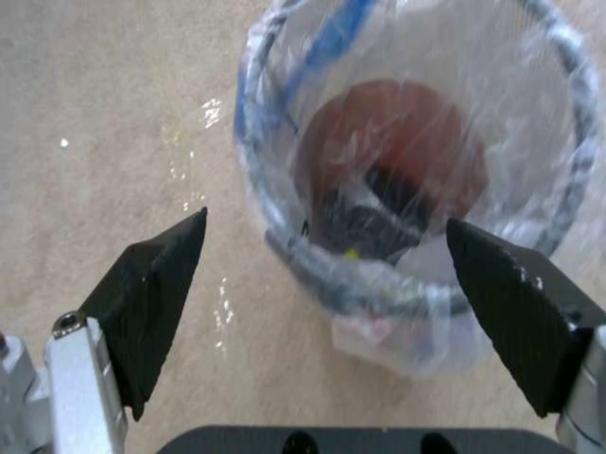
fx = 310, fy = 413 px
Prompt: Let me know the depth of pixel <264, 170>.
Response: Approximately 20.8 cm.

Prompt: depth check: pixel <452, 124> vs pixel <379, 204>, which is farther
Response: Pixel <379, 204>.

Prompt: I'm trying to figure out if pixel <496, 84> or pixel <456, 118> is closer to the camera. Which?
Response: Pixel <496, 84>.

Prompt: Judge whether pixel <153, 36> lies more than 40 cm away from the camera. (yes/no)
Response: Yes.

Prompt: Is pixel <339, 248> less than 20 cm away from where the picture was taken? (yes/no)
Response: No.

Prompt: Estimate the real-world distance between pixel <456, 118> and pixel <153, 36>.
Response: Approximately 62.5 cm.

